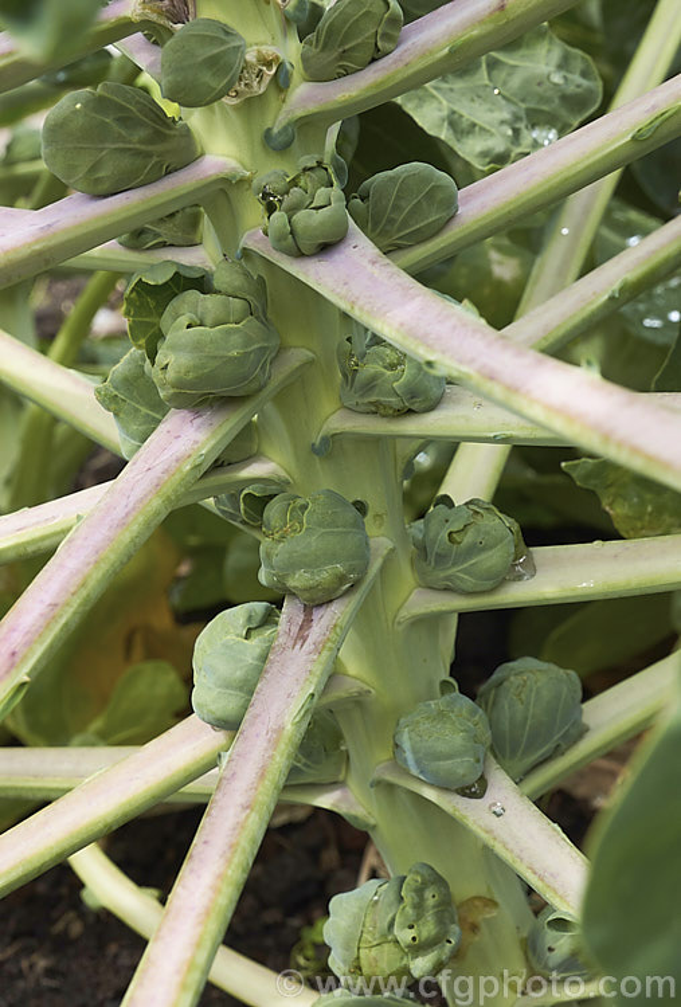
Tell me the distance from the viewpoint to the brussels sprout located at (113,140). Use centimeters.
approx. 44.5 cm

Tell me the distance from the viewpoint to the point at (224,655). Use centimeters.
approx. 48.3 cm

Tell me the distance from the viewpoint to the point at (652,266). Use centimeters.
approx. 48.3 cm

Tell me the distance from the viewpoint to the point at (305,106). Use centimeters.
approx. 45.8 cm

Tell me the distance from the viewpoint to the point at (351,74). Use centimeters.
approx. 45.7 cm

